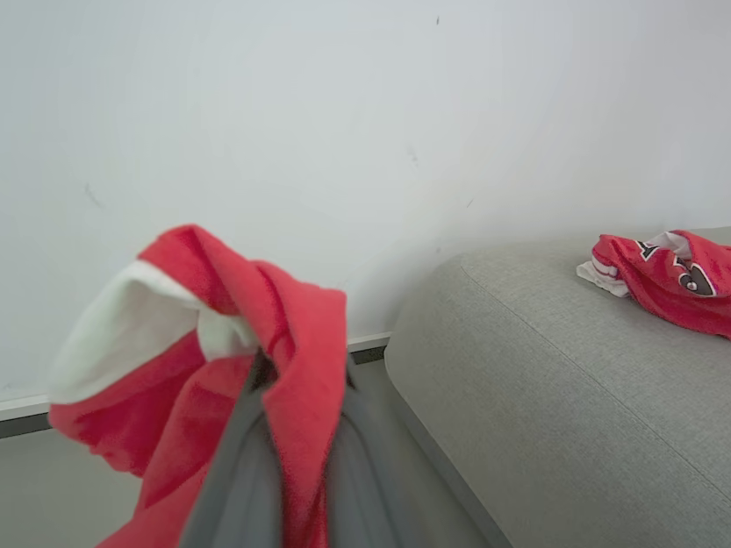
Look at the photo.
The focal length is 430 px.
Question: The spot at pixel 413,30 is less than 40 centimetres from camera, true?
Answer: no

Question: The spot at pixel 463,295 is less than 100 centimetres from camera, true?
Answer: yes

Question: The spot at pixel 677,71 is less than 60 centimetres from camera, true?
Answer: no

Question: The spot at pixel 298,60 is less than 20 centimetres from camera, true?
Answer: no

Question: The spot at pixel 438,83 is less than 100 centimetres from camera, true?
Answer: yes

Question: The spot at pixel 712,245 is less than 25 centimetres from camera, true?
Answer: no

